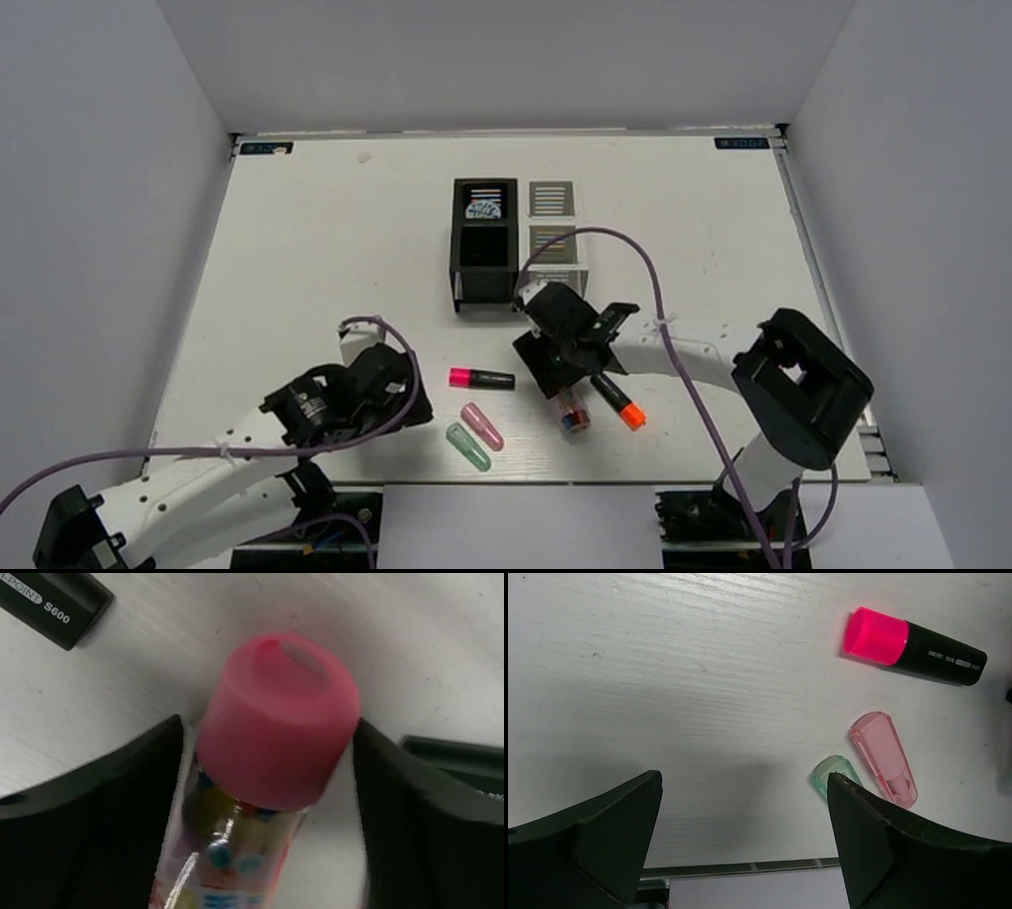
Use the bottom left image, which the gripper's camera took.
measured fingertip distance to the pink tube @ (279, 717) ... 4 centimeters
